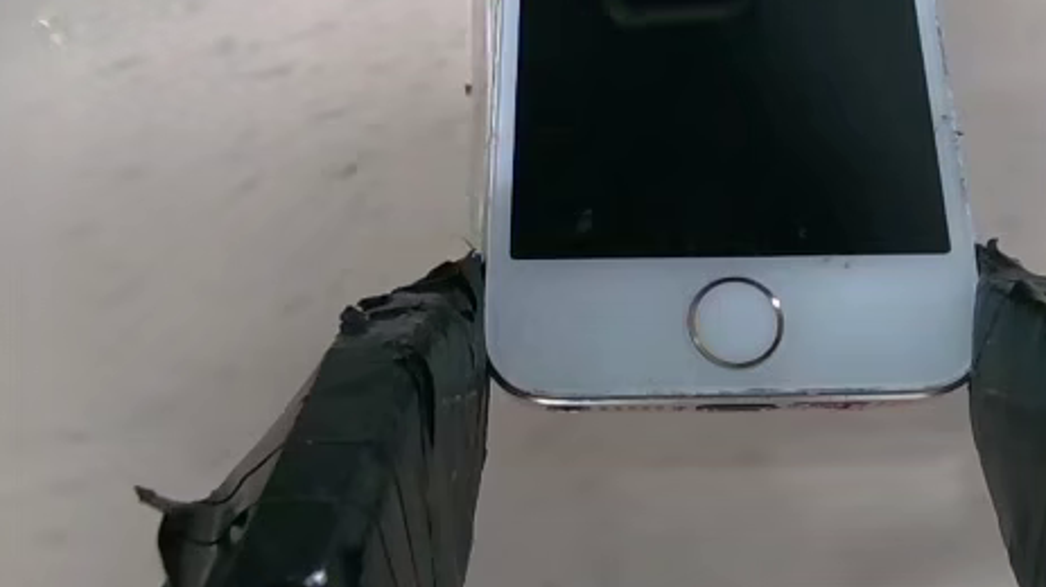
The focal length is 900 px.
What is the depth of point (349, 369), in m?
0.07
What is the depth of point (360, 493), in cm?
6.1
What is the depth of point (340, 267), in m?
0.12
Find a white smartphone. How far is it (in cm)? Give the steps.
Pixel: (728, 222)
Endpoints: (498, 47), (938, 47)
Size in pixels = 938 - 498 = 440 px
Actual size ≈ 5.2 cm
Depth = focal length · actual size / size in pixels = 900 · 5.2 / 440 = 10.6 cm
